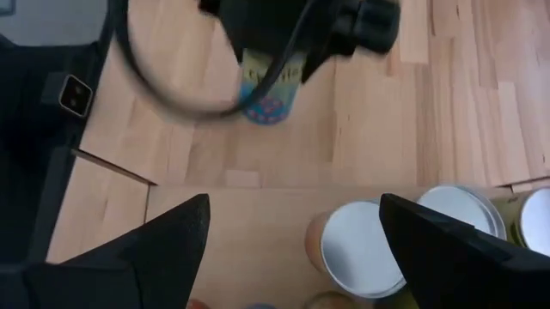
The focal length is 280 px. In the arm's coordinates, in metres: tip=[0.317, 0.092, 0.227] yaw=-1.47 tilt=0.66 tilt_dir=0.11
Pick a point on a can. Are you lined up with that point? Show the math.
Can: at (453, 200)
Where the gripper would land if lowered vertically: (284, 228)
Offset right in the picture ≈ 0.130 m
Offset up in the picture ≈ 0.017 m
Picture right, in the arm's axes = (cos(yaw), sin(yaw)) = (cos(-1.47), sin(-1.47)) = (0.101, -0.995)
Picture up, in the arm's axes = (-sin(yaw), cos(yaw)) = (0.995, 0.101)
Move = offset right * picture right + offset up * picture up = 0.130 * (0.101, -0.995) + 0.017 * (0.995, 0.101) = (0.030, -0.128) m
Target = tip + move = (0.317, 0.092) + (0.030, -0.128) = (0.347, -0.036) m
Length of the move = sqrt(0.030^2 + (-0.128)^2) = 0.131 m
Lined up (within 0.02 m)? 0.131 >= 0.02, so no
